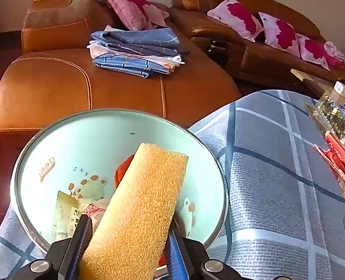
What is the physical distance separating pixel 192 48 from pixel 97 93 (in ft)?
2.421

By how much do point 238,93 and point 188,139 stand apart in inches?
30.51

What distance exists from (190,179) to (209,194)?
0.047m

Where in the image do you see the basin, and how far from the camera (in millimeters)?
(31, 178), 223 millimeters

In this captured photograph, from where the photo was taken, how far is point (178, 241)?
0.093 meters

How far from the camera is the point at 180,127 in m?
0.310

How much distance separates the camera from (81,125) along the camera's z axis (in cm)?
28.8

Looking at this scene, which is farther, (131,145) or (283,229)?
(131,145)

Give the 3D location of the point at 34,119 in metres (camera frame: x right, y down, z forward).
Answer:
(-0.444, -0.074, 0.695)

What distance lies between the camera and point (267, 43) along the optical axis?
6.990 feet

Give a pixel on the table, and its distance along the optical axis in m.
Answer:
[281,178], 0.259 m

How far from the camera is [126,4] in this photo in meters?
1.226

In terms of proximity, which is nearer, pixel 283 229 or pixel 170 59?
pixel 283 229

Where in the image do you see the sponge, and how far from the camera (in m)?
(136, 221), 0.098 m

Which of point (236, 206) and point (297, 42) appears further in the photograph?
point (297, 42)

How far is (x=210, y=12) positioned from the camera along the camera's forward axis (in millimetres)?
2000

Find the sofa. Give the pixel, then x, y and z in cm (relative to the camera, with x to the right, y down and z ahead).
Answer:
[54,89], at (-39.6, -18.5, 75.2)

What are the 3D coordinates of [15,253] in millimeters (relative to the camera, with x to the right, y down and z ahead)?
(-258, 192, 310)

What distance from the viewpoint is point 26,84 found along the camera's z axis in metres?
0.730

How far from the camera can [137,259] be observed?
8.6 cm

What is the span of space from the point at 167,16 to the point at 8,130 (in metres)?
1.756
